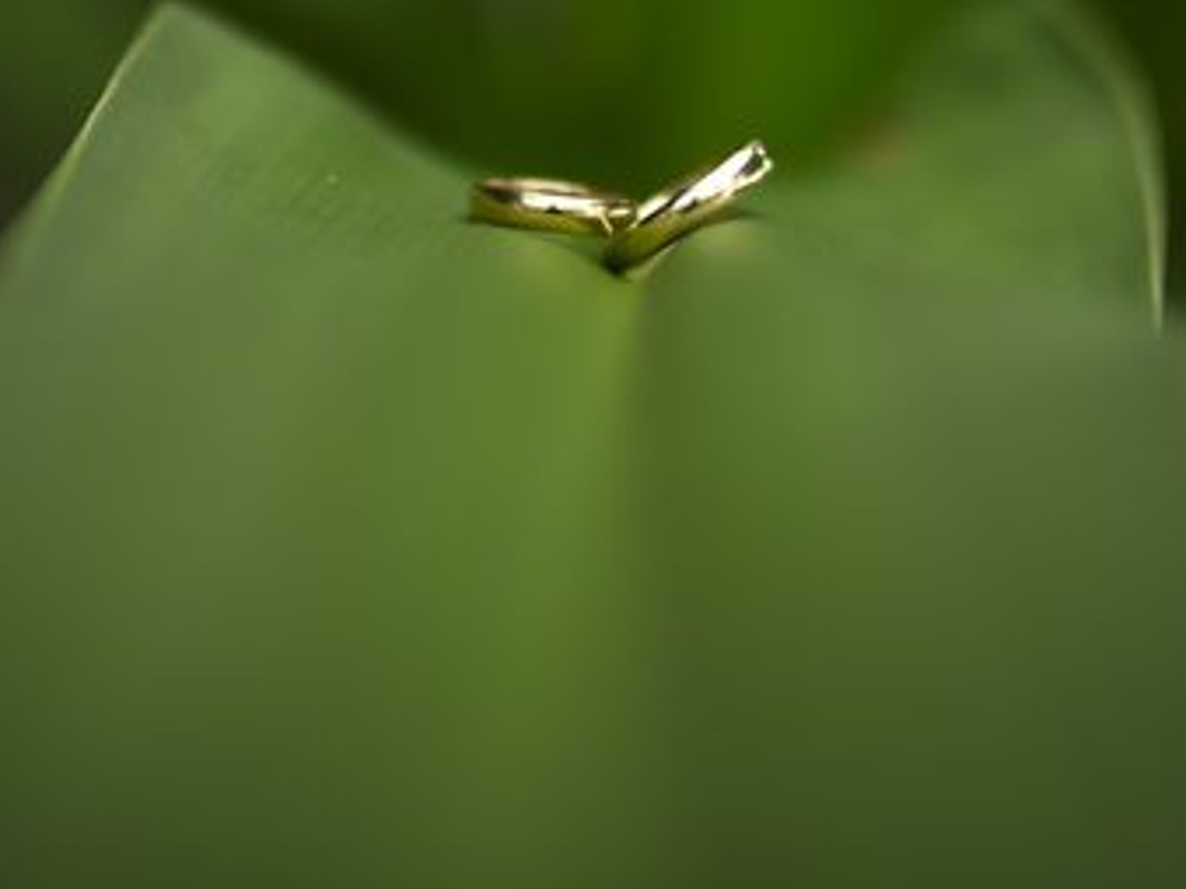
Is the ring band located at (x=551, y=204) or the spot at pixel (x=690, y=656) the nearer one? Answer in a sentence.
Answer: The ring band located at (x=551, y=204) and the spot at pixel (x=690, y=656) differ in depth, and the closer of them is the spot at pixel (x=690, y=656).
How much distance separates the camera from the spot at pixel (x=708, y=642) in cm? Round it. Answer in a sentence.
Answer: The scene depth at the spot at pixel (x=708, y=642) is 31 cm.
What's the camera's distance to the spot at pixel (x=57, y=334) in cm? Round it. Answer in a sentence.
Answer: In this image, the depth of the spot at pixel (x=57, y=334) is roughly 32 cm.
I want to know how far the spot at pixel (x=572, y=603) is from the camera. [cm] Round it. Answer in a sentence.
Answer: Relative to the camera, the spot at pixel (x=572, y=603) sits at a depth of 32 cm.
